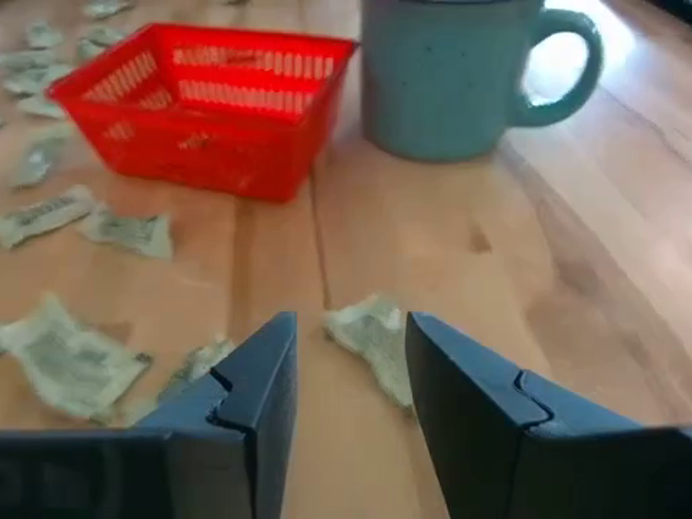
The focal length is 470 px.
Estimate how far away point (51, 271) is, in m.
0.238
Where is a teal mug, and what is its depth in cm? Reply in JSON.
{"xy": [446, 48], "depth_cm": 23.8}
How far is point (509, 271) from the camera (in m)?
0.227
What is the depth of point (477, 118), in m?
0.270
